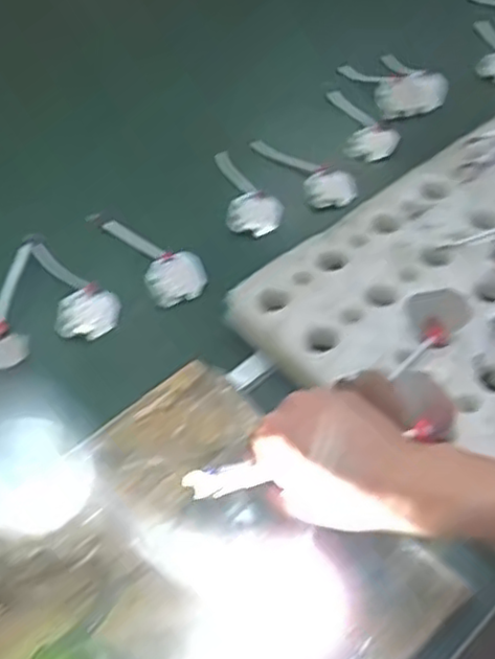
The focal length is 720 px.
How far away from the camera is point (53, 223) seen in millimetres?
1276

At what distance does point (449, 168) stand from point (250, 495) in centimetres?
38.3

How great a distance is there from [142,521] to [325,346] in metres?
0.20

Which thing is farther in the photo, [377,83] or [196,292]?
[377,83]

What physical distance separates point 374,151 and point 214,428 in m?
0.40

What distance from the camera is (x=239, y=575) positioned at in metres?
0.49

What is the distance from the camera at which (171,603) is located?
0.48m

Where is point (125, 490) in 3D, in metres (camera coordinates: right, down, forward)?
(-0.088, 0.116, 0.525)

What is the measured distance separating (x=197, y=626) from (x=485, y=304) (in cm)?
33.4

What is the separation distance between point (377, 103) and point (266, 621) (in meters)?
0.62

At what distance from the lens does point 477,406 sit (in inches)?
20.91

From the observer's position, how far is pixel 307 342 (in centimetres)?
58.7

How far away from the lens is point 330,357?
58.2 centimetres

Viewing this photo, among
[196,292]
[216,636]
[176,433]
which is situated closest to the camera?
[216,636]

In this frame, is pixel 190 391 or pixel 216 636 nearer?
pixel 216 636

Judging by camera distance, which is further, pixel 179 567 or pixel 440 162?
pixel 440 162

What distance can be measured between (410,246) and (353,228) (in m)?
0.06

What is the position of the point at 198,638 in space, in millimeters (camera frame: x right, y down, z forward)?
(-32, 200, 468)

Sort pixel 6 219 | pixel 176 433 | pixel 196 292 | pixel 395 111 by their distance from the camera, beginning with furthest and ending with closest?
pixel 6 219 > pixel 395 111 > pixel 196 292 > pixel 176 433

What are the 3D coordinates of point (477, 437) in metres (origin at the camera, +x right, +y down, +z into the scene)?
(0.167, 0.079, 0.515)

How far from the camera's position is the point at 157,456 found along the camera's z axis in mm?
550

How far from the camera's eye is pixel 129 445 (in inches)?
21.78

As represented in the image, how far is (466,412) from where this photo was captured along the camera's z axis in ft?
1.74
